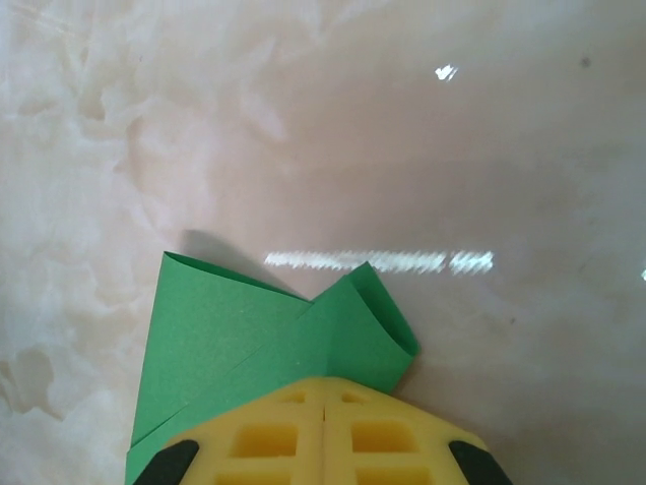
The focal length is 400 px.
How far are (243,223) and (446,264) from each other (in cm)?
5.2

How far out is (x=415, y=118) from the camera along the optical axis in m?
0.083

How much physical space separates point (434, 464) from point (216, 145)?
8.8cm

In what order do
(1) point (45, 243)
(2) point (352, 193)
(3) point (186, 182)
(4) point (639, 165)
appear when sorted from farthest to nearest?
(1) point (45, 243)
(3) point (186, 182)
(2) point (352, 193)
(4) point (639, 165)

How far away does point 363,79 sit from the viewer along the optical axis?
0.087 m

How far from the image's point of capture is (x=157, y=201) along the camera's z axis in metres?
0.117

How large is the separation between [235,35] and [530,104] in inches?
2.87

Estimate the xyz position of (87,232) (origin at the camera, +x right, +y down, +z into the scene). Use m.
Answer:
(-0.079, -0.003, 0.133)

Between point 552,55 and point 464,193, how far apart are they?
0.093ft

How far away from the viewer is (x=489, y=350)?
0.078 metres

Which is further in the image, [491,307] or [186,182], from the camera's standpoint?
[186,182]

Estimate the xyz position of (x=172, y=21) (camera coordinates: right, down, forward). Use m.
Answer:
(-0.042, -0.062, 0.112)

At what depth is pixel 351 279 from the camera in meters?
0.090

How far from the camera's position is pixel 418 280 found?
0.084 m

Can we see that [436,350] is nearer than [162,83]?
Yes

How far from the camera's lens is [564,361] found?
7.2 centimetres

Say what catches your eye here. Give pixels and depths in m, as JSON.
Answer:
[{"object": "folded paper", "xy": [243, 334], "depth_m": 0.103}]

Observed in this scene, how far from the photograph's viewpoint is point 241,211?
104 mm
